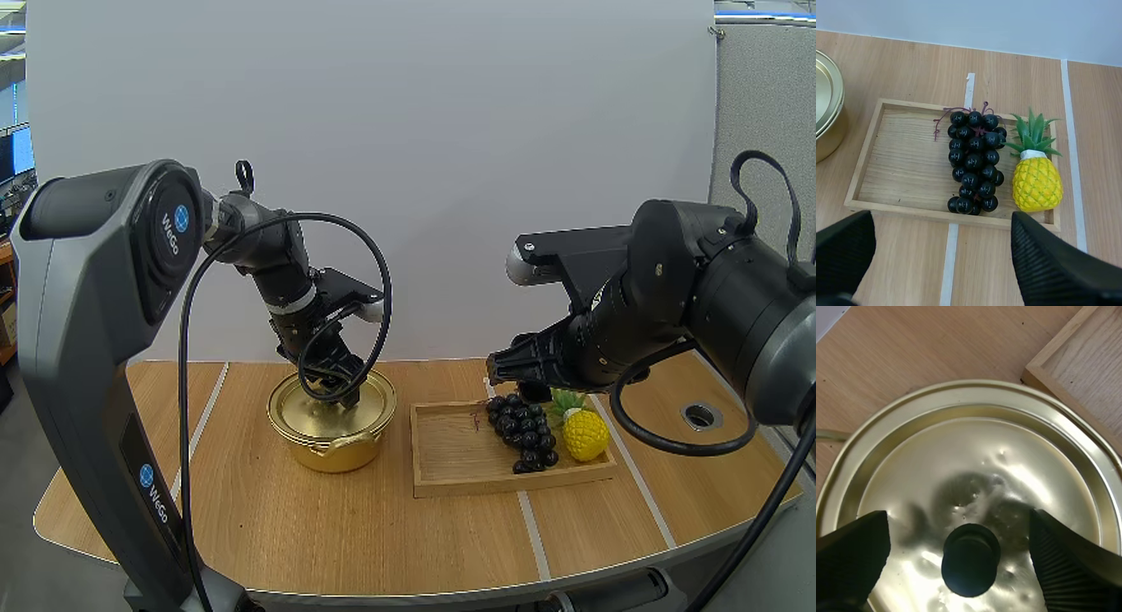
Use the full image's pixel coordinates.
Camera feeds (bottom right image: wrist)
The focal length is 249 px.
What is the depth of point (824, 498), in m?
0.128
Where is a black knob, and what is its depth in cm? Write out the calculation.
Position in the image: (971, 559)
Endpoints: (961, 595), (978, 524)
Apparent size = sqrt((978 - 961)^2 + (595 - 524)^2) = 73 px
True size: about 3.2 cm
Depth = focal length * true size / apparent size = 249 * 3.2 / 73 = 10.9 cm
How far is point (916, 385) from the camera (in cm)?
20.3
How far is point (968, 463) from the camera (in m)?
0.129
